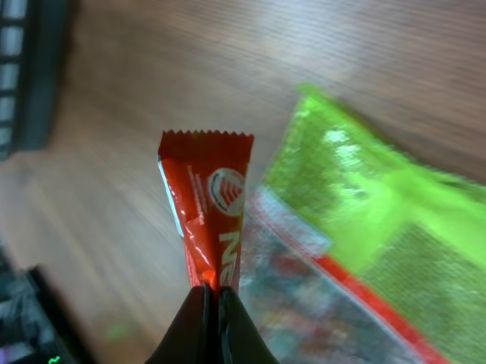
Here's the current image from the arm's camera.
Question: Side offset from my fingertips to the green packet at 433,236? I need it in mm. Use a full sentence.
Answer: The lateral shift required before the jaws line up with the green packet at 433,236 is 96 mm right.

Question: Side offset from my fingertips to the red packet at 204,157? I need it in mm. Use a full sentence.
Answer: The lateral shift required before the jaws line up with the red packet at 204,157 is 3 mm left.

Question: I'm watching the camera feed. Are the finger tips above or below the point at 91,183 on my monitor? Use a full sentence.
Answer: The finger tips appear below the point at 91,183 in the camera image.

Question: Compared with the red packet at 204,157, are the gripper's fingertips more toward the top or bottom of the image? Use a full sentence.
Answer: The gripper's fingertips are nearer the bottom of the image than the red packet at 204,157.

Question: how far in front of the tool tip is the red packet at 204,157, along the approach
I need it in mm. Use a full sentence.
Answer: Moving straight along its axis, the tool tip reaches the level of the red packet at 204,157 after 16 mm.

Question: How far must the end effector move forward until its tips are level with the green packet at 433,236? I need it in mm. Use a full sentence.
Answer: Along where the gripper points, the separation between its tips and the green packet at 433,236 is 48 mm.

